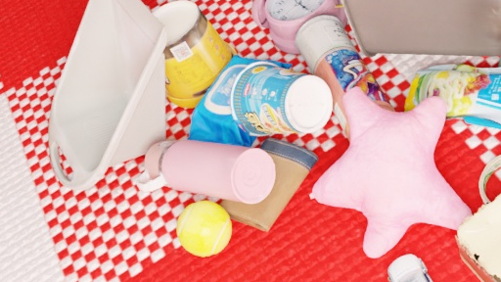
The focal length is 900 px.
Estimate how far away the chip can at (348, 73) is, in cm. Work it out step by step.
Opposite edges: (327, 14), (385, 109)
Physical size across the line of sight ≈ 14.2 cm
Size in pixels = √((385 - 327)² + (109 - 14)²) = 111 px
Distance from the camera = focal length · physical size / size in pixels = 900 · 14.2 / 111 = 115.1 cm
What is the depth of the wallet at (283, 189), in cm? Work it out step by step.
Opposite edges: (295, 143), (240, 222)
Physical size across the line of sight ≈ 11.8 cm
Size in pixels = √((295 - 240)² + (222 - 143)²) = 96 px
Distance from the camera = focal length · physical size / size in pixels = 900 · 11.8 / 96 = 110.6 cm
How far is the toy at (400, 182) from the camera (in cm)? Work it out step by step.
Opposite edges: (368, 96), (368, 257)
Physical size across the line of sight ≈ 18.1 cm
Size in pixels = 257 - 96 = 161 px
Distance from the camera = focal length · physical size / size in pixels = 900 · 18.1 / 161 = 101.2 cm
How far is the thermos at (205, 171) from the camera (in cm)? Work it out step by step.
Opposite edges: (143, 161), (275, 178)
Physical size across the line of sight ≈ 16.3 cm
Size in pixels = √((275 - 143)² + (178 - 161)²) = 133 px
Distance from the camera = focal length · physical size / size in pixels = 900 · 16.3 / 133 = 110.3 cm
